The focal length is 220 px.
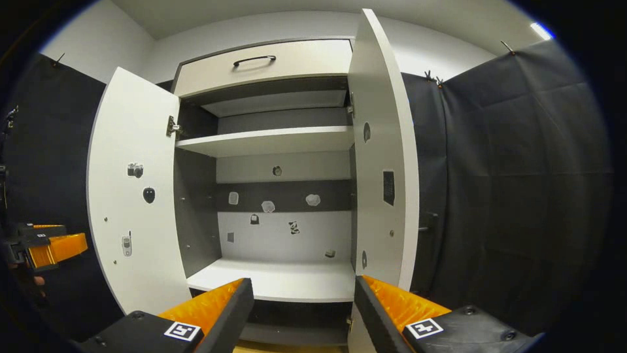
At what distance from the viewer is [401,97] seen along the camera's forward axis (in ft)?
0.608

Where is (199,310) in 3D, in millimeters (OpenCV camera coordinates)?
(-63, 85, 81)

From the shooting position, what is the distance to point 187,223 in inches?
20.27

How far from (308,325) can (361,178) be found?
53.3 centimetres

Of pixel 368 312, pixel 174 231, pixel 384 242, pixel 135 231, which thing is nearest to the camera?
pixel 368 312

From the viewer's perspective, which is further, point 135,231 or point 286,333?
point 286,333

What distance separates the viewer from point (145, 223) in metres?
0.332

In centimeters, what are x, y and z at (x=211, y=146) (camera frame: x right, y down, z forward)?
(-27.6, -9.7, 51.9)

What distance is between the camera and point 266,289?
47.7 cm

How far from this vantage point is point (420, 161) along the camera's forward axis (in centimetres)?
87.9

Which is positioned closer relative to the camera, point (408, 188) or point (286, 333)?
point (408, 188)

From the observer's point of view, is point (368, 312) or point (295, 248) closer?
point (368, 312)

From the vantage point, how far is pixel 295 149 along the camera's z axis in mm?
648

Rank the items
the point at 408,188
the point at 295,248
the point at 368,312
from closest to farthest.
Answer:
the point at 368,312 → the point at 408,188 → the point at 295,248

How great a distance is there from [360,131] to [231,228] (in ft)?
1.969

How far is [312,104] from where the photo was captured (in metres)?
0.641

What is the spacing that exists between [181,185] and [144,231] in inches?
7.91

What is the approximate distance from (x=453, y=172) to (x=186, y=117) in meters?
1.106

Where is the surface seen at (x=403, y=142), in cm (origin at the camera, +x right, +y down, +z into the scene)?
(8.5, -3.7, 18.2)

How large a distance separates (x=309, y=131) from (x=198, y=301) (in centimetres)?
42.4

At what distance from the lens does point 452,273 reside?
28.96 inches

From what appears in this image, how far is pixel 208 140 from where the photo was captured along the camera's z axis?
1.528 feet

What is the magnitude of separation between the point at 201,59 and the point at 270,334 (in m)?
0.932
